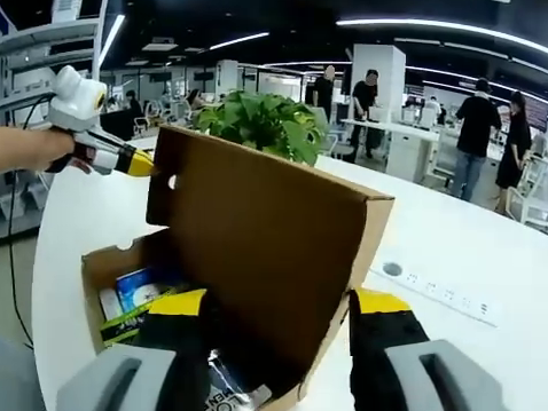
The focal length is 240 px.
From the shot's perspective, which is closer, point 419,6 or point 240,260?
point 240,260

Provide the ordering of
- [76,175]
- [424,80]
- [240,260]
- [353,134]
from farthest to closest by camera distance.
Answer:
[424,80] > [353,134] > [76,175] > [240,260]

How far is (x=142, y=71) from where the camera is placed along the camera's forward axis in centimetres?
494.8

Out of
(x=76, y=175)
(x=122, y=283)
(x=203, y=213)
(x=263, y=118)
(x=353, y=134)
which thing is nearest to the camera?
(x=203, y=213)

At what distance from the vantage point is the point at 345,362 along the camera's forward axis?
25.2cm

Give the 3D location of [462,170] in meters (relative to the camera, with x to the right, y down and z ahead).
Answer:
(2.016, -0.337, 1.988)

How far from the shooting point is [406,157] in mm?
2644

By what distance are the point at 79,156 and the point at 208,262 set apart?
0.215 m

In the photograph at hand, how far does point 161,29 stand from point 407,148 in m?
5.201

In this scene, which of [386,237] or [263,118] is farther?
[263,118]

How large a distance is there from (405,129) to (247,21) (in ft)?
11.851

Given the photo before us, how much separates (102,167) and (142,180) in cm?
59.8

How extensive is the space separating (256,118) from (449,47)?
17.596ft

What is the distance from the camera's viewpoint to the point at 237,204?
20.8cm

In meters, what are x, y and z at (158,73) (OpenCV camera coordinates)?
(-3.089, -3.428, 5.177)

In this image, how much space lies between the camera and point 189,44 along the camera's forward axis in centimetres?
487.8

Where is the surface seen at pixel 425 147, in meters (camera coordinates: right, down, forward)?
(1.961, -0.721, 2.607)

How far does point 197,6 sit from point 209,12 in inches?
13.08

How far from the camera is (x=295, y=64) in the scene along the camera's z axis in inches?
210.29

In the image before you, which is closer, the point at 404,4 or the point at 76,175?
the point at 76,175

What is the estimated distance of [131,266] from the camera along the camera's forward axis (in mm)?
319

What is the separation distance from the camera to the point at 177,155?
0.292 metres

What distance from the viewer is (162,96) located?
539.4cm
